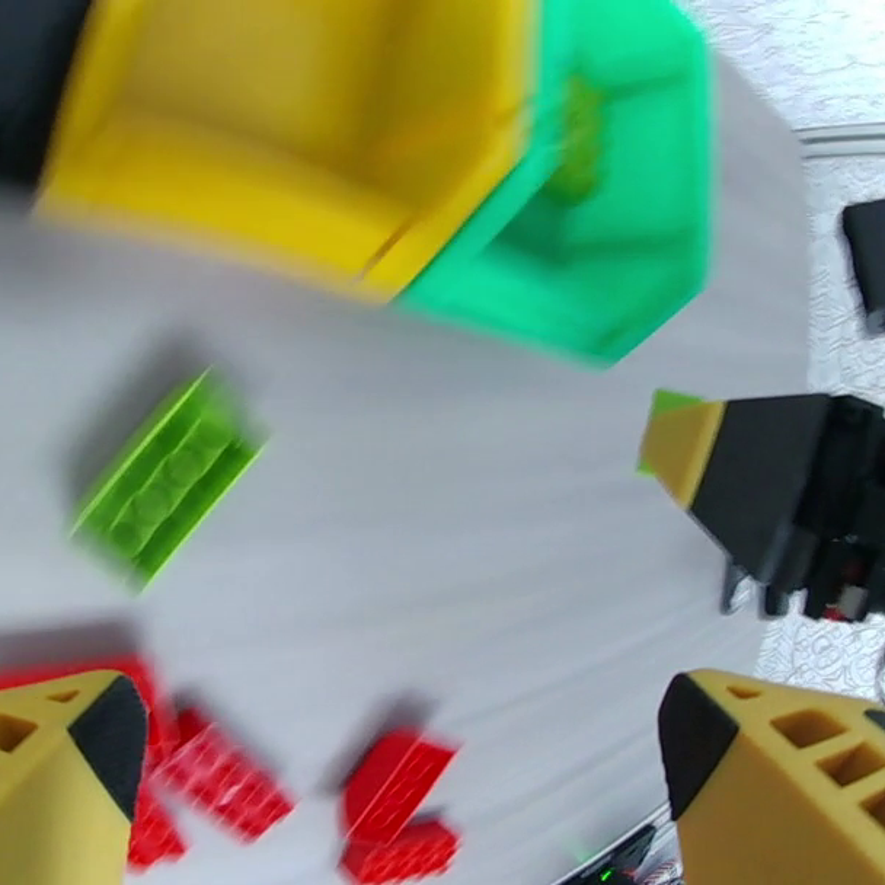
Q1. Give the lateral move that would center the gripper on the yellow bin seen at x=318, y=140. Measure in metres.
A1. left by 0.026 meters

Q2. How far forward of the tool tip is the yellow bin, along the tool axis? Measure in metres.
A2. around 0.178 meters

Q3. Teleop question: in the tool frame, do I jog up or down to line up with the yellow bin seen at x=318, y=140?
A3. up

